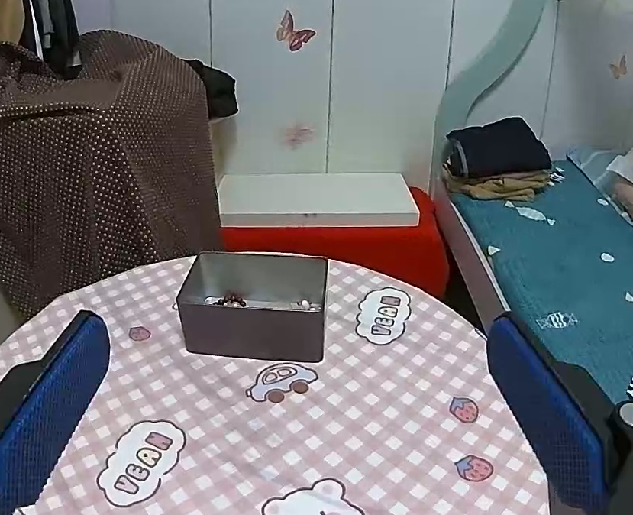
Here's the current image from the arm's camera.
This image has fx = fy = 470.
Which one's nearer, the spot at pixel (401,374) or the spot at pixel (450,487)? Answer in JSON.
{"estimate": "spot at pixel (450,487)"}
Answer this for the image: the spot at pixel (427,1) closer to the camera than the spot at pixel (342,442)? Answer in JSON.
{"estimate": false}
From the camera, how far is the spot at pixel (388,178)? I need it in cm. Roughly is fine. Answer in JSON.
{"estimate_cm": 161}
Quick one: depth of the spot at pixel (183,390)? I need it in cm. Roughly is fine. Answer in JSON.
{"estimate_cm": 44}
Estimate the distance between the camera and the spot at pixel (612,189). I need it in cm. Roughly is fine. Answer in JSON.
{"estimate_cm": 134}
